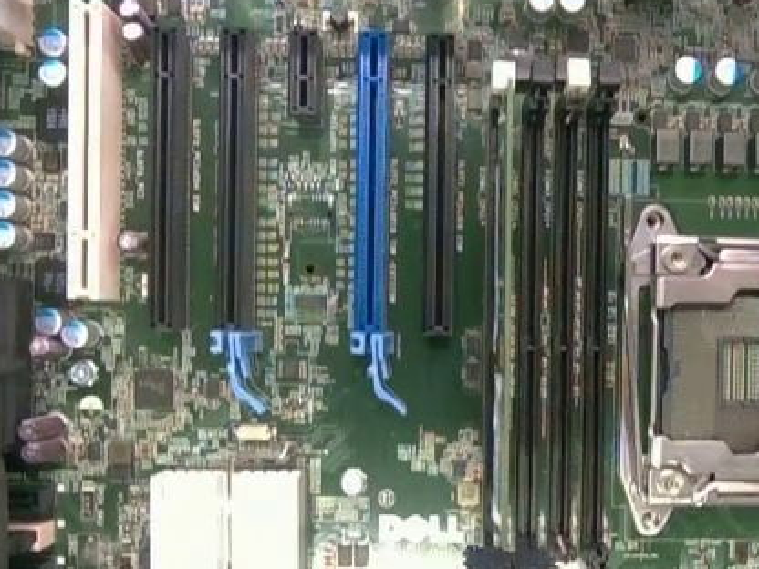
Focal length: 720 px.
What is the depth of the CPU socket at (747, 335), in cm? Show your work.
Actual size ≈ 8.4 cm
Opposite edges: (746, 240), (749, 506)
Apparent size = √((749 − 746)² + (506 − 240)²) = 266 px
Depth = focal length × actual size ÷ apparent size = 720 × 8.4 ÷ 266 = 22.7 cm
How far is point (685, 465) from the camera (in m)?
0.223
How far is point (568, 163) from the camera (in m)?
0.224
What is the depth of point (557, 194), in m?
0.224
